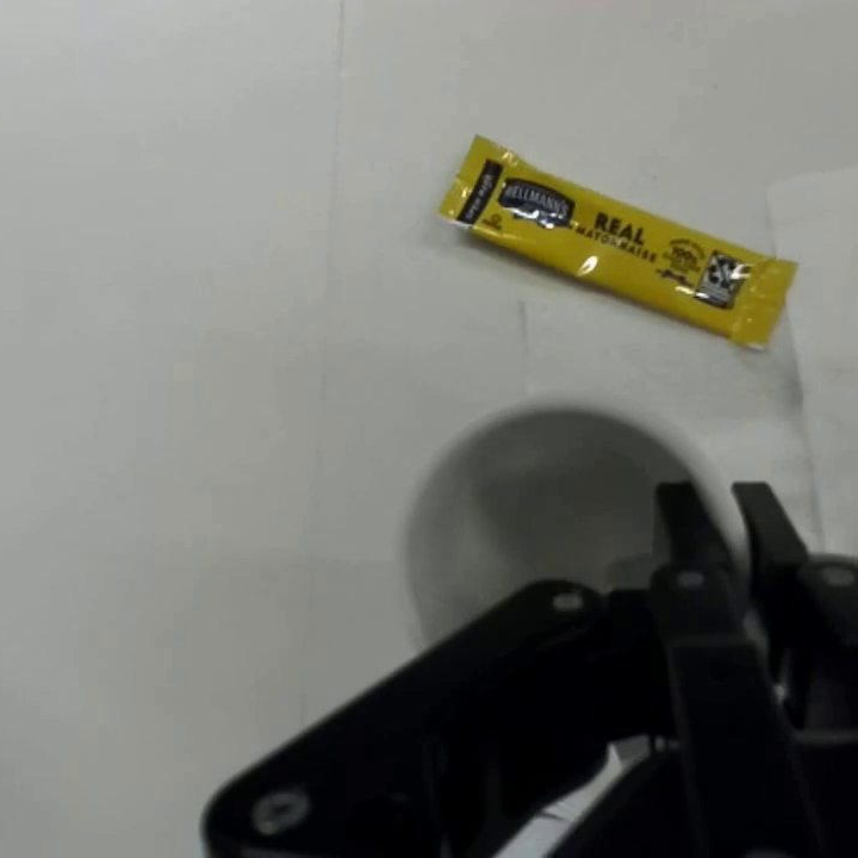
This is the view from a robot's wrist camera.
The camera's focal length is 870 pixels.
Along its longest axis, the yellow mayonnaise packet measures 11 cm.
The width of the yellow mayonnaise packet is 3 cm.
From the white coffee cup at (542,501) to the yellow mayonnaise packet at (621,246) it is 10 cm.
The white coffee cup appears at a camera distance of 21 cm.
